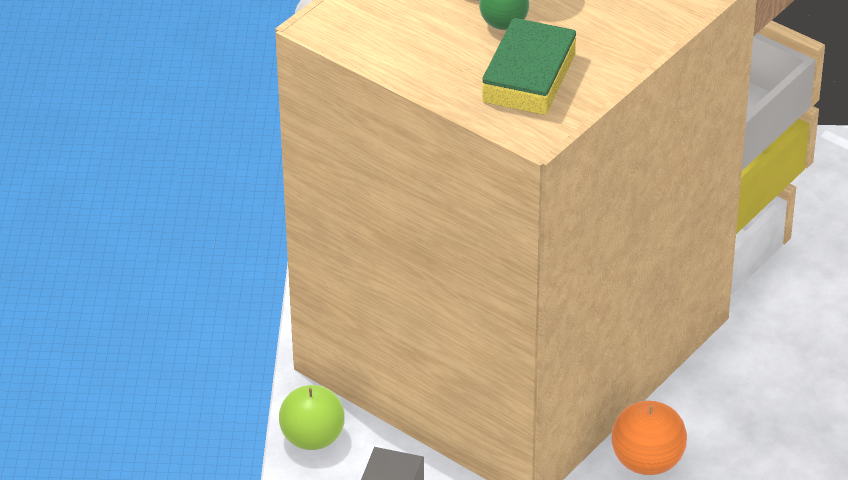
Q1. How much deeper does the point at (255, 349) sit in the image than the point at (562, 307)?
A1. About 1.21 m

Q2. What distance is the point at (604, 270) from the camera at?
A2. About 2.60 m

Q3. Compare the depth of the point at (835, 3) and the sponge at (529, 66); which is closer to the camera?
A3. The sponge at (529, 66)

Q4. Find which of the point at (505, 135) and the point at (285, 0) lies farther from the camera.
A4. The point at (285, 0)

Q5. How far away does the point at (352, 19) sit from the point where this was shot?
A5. About 2.57 m

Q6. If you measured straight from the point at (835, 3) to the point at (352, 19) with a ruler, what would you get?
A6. About 0.87 m

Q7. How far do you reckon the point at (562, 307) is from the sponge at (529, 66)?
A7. About 0.23 m

